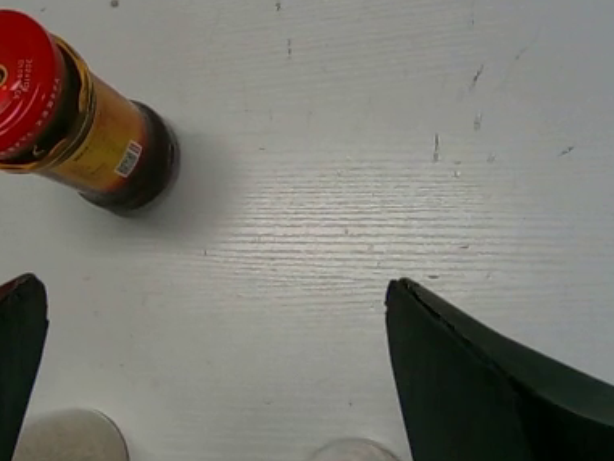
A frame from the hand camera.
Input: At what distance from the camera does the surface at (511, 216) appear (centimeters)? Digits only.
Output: 33.0
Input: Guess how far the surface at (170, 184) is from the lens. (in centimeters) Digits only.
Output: 37.3
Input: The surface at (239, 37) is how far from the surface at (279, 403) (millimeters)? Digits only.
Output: 215
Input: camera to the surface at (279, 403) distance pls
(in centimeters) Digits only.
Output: 33.9
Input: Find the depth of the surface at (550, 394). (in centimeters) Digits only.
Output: 8.5
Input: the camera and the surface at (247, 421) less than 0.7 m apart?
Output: yes
